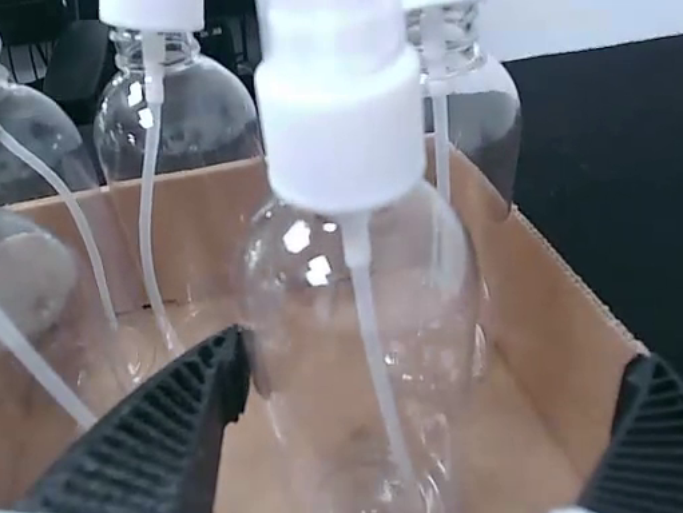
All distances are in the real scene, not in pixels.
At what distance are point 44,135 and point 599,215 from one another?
192 mm

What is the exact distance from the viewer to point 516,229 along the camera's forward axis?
15.6 centimetres

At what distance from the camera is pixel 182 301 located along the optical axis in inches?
7.85

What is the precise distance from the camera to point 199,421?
100 mm

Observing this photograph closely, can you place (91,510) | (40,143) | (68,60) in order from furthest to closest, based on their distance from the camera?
(68,60)
(40,143)
(91,510)

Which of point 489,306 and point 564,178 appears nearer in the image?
point 489,306

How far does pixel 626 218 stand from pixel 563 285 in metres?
0.105

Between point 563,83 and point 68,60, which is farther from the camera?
point 68,60

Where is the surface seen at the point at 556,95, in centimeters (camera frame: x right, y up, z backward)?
(10.6, 8.0, -30.6)

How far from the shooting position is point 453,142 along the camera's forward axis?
0.488 ft

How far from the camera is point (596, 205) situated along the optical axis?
240 millimetres

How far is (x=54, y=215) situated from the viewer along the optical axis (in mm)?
168

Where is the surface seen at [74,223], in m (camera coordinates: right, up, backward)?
(-0.078, 0.010, -0.173)

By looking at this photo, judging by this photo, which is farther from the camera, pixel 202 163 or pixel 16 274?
pixel 202 163

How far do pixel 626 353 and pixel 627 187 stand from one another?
0.134 m

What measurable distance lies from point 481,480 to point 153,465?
96mm

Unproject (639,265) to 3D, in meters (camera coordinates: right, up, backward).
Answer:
(0.101, -0.003, -0.214)

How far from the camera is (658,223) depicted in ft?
0.749

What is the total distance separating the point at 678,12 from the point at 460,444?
1.873 ft

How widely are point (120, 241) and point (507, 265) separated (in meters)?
0.111

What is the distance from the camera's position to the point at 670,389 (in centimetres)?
10.3

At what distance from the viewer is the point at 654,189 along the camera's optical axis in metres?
0.243

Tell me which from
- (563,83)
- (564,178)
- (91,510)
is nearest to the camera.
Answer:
(91,510)
